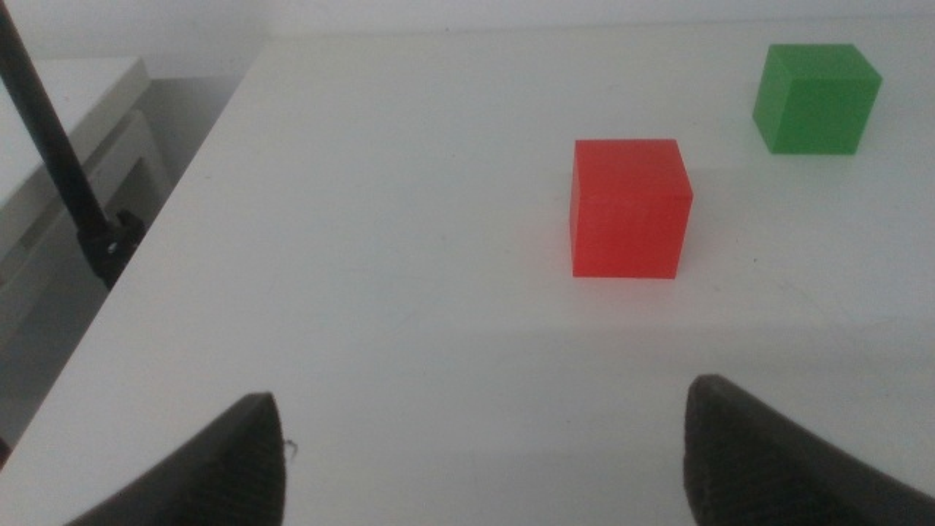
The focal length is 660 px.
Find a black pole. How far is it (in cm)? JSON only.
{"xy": [59, 162], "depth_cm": 42.7}
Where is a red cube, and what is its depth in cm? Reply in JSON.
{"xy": [628, 208], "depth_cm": 29.3}
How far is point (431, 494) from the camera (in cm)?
23.7
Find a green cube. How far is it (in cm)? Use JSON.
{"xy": [817, 97], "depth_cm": 37.8}
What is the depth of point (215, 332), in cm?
30.9
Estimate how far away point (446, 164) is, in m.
0.415
